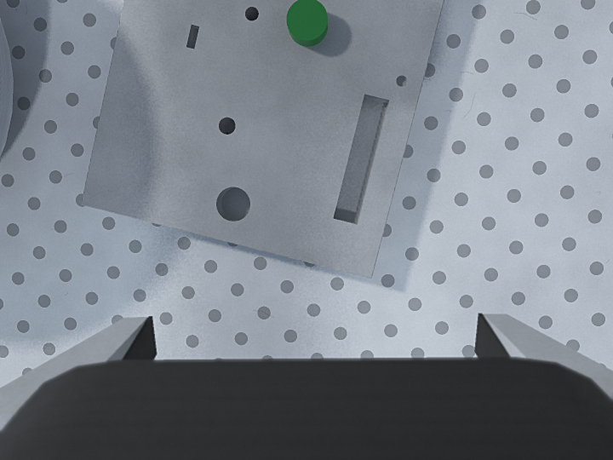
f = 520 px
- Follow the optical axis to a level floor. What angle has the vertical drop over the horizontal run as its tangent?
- 85°
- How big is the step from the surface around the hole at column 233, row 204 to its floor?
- 1.3 centimetres
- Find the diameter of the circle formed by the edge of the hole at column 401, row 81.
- 0.6 centimetres
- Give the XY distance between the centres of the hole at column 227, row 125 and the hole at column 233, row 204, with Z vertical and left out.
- 4.0 centimetres
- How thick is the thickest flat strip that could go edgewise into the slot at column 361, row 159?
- 1.3 centimetres
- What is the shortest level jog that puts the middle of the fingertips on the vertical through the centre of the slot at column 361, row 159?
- 5.8 centimetres
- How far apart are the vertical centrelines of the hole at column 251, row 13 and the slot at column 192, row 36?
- 3.2 centimetres
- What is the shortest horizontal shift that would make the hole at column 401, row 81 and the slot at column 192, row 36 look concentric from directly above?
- 10.9 centimetres
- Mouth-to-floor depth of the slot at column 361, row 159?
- 1.0 centimetres
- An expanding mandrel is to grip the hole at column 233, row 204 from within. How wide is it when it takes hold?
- 1.8 centimetres
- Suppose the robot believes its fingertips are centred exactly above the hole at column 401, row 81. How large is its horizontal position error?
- 10.2 centimetres
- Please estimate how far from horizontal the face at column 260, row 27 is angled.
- 0°
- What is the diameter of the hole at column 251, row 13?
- 0.7 centimetres
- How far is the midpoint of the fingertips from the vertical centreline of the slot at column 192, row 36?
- 13.6 centimetres
